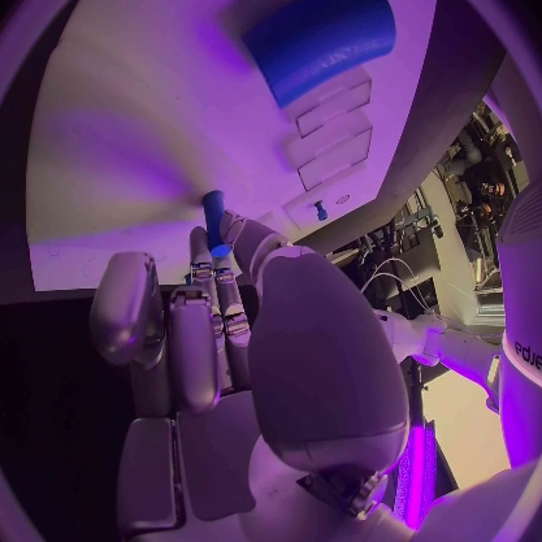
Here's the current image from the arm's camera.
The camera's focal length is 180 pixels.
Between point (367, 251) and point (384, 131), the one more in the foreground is point (384, 131).
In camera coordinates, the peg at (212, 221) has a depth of 122 mm.
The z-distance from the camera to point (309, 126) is 102 mm.
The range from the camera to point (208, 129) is 90 mm.
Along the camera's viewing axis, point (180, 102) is 68 mm out.
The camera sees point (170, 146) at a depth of 87 mm.
